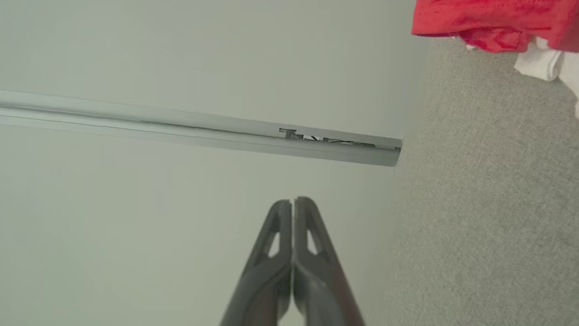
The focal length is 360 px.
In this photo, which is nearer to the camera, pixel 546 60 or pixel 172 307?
pixel 546 60

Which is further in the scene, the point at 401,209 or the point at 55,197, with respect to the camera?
the point at 55,197

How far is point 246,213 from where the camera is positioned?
835 mm

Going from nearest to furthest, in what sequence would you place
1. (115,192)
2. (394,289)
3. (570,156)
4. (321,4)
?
(570,156) < (394,289) < (321,4) < (115,192)

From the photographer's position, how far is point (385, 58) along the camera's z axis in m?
0.70

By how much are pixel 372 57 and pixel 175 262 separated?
66.9 centimetres

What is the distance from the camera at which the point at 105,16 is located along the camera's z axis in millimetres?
670

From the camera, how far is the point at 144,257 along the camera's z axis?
0.88m

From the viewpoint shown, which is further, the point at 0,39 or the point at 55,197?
the point at 55,197

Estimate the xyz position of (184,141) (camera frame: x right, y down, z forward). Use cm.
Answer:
(-23.0, -4.7, 77.0)

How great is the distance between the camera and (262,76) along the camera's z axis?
0.71 meters

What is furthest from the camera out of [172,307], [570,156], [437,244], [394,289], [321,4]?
[172,307]

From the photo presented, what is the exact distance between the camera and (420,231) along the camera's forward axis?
32.6 centimetres

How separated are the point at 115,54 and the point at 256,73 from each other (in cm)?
27.9

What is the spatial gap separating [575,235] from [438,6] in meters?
0.14

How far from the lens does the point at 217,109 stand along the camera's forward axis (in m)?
0.74

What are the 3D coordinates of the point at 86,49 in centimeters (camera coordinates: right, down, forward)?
(-39.9, -22.3, 69.5)

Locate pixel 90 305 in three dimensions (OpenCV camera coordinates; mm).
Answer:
(-546, 389, 943)

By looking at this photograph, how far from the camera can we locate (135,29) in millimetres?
681

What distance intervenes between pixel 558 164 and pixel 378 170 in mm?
616

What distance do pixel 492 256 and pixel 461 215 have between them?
1.80 inches

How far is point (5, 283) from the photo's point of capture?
91.9 cm

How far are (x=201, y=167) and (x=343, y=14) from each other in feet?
1.41
